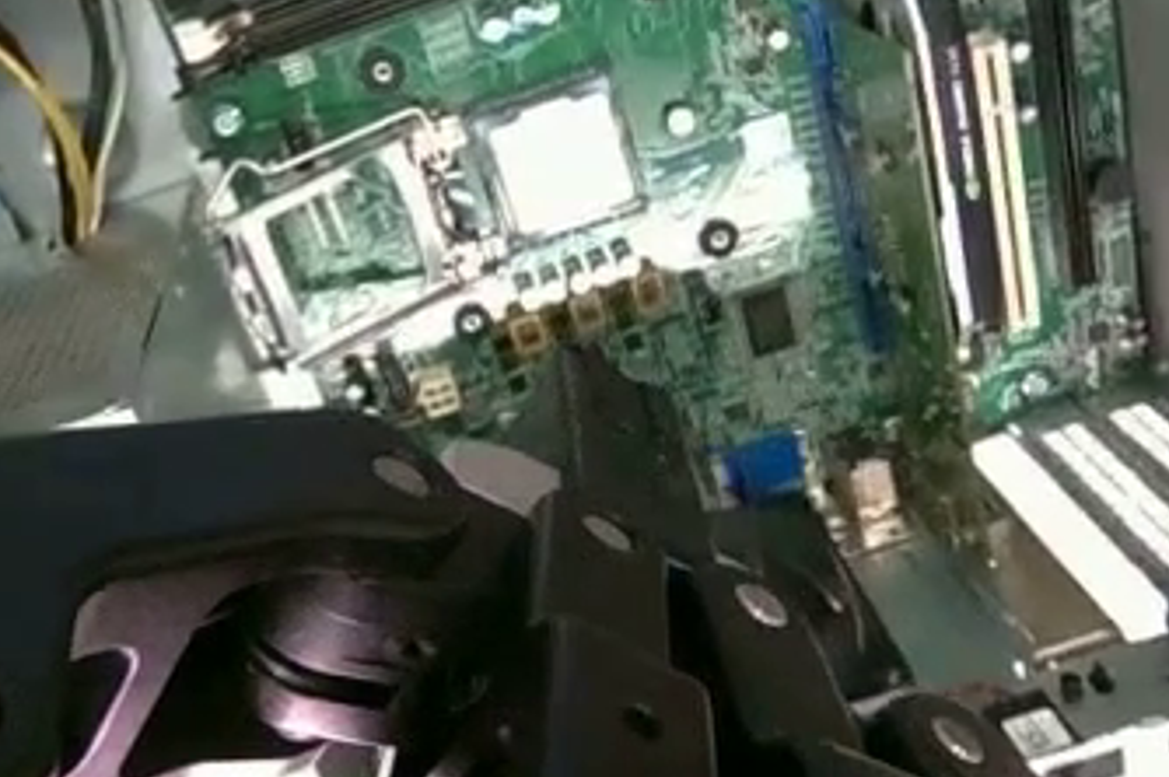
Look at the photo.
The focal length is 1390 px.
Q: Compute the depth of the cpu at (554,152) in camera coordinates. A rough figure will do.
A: Measured from the camera, the cpu at (554,152) is 38 cm away.
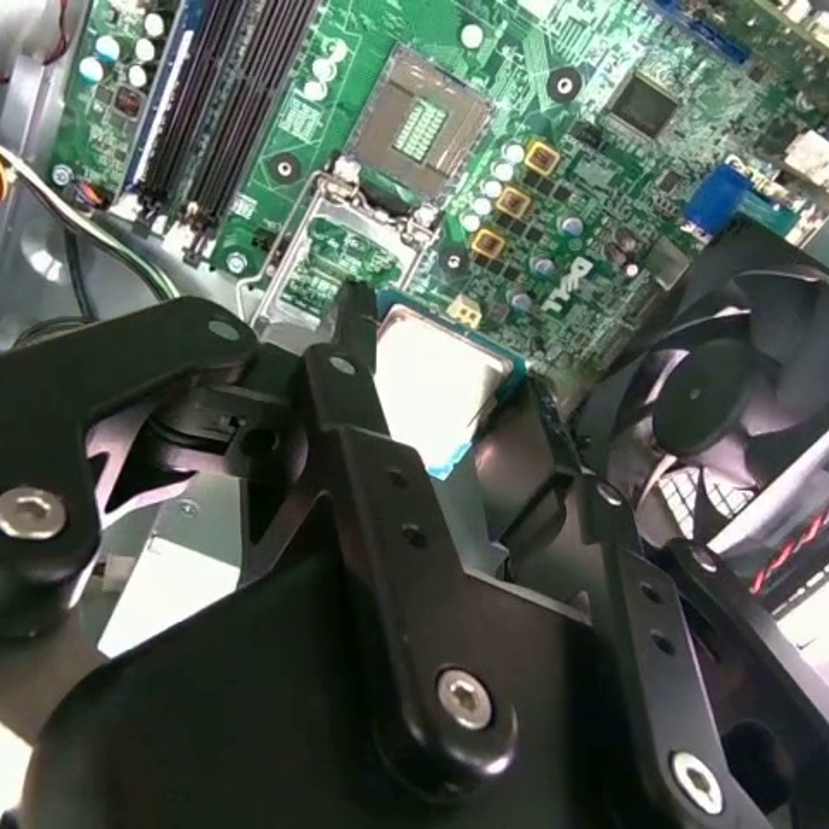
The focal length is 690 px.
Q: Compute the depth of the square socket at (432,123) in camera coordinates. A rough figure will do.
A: Measured from the camera, the square socket at (432,123) is 25 cm away.
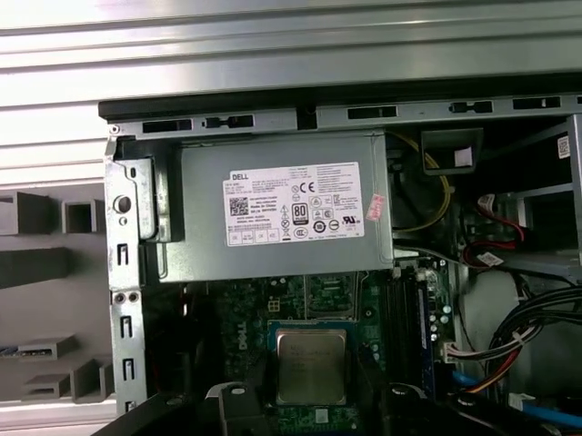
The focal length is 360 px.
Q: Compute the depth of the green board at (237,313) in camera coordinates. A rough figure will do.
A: Measured from the camera, the green board at (237,313) is 34 cm away.
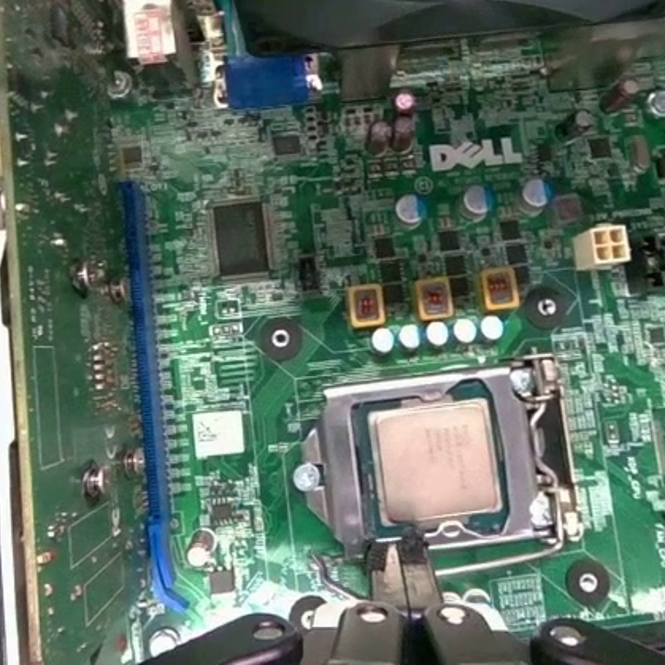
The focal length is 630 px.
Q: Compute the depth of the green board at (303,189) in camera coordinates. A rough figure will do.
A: Measured from the camera, the green board at (303,189) is 18 cm away.
